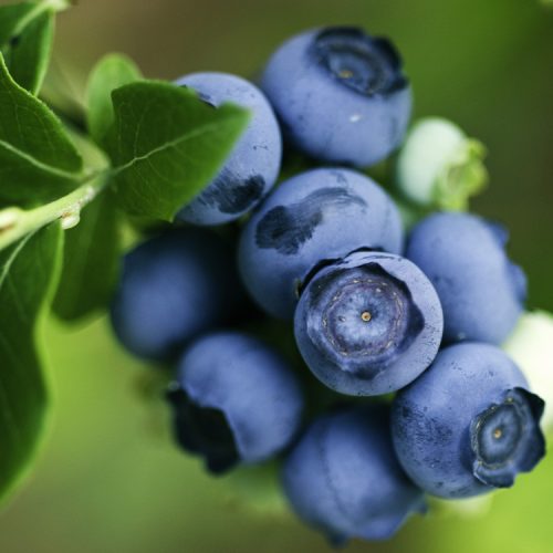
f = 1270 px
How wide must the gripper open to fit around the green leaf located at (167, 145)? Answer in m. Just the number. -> 0.011
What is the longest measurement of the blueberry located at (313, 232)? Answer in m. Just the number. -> 0.014
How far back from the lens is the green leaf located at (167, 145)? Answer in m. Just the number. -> 0.104
